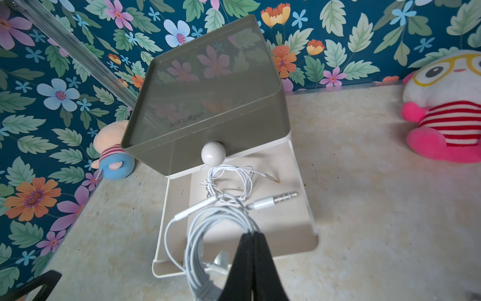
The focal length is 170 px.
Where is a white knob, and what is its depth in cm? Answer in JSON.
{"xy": [213, 154], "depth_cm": 18.9}
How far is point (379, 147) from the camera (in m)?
0.323
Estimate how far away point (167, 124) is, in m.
0.203
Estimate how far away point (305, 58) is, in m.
0.409
